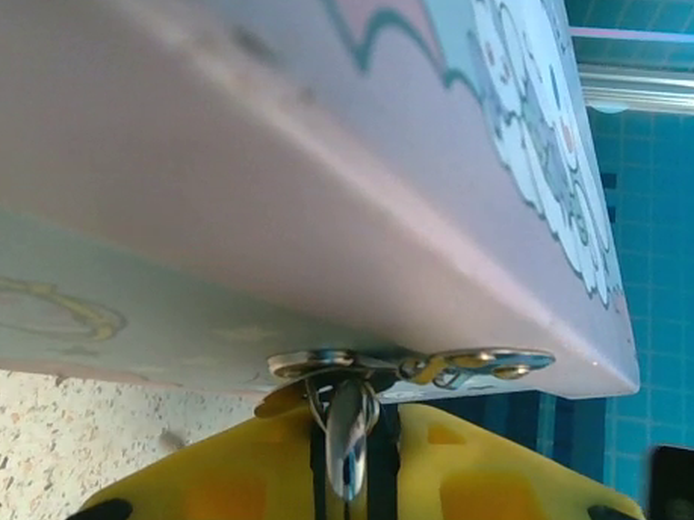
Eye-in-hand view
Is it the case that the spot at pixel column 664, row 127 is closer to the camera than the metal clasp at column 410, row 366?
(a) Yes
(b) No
b
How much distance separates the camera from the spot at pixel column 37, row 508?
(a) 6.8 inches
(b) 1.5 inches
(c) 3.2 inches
a
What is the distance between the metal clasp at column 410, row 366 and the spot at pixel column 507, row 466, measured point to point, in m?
0.017 metres.
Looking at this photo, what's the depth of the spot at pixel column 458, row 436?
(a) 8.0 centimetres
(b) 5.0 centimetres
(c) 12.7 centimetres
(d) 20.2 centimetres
a
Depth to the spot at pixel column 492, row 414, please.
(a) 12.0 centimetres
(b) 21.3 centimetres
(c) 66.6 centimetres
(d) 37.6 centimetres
c
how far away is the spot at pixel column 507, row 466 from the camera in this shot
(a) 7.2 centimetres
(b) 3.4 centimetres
a
